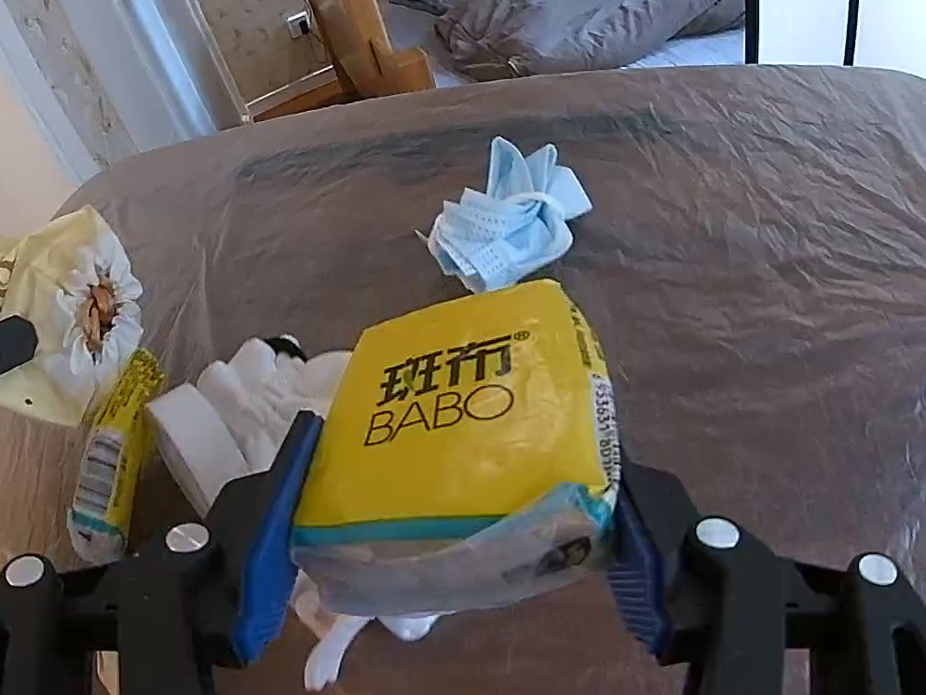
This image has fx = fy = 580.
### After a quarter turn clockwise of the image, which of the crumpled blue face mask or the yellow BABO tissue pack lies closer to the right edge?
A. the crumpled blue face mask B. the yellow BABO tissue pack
A

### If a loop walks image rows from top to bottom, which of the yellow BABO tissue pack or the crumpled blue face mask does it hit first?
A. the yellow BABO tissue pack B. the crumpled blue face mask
B

